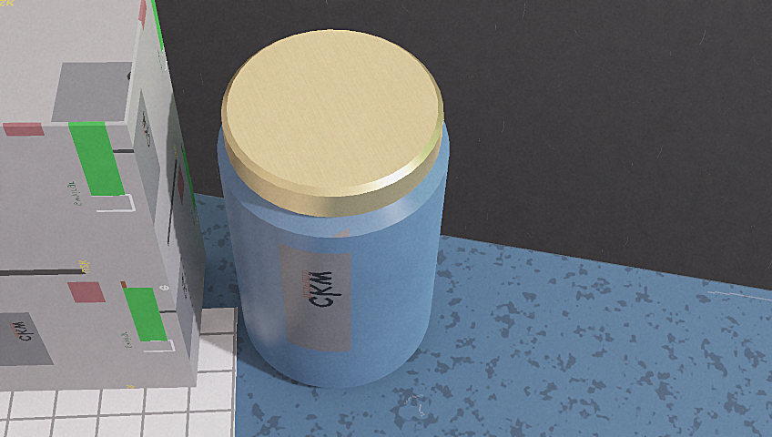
3D dist the jar at column 334, row 202 to the surface at column 421, row 295	8.6 cm.
the jar at column 334, row 202 depth value	33.3 cm.
the surface at column 401, row 131 distance to camera	34.4 cm.
true distance the surface at column 472, row 421 to the surface at column 41, row 19	22.9 cm.
the surface at column 60, row 430 distance from lens	42.1 cm.
the surface at column 724, row 343 depth from viewpoint	45.5 cm.
the surface at column 41, row 19 depth estimate	32.2 cm.
